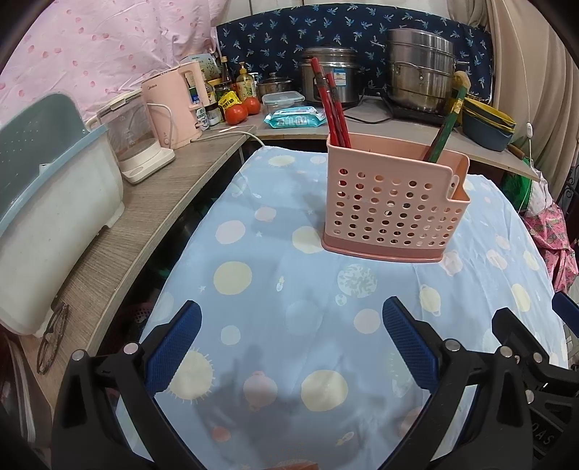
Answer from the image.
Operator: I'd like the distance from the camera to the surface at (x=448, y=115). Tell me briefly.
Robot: Maybe 185 mm.
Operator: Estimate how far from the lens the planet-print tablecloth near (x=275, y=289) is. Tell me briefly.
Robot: It's roughly 266 mm from the lens.
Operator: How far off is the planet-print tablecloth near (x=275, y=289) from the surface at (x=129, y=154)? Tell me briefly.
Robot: Looks like 512 mm.
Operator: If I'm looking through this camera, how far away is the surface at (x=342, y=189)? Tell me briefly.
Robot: It's about 238 mm away.
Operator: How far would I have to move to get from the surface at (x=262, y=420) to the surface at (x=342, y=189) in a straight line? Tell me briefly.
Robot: Around 258 mm, point to point.
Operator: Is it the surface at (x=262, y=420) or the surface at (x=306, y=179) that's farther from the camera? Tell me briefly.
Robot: the surface at (x=306, y=179)
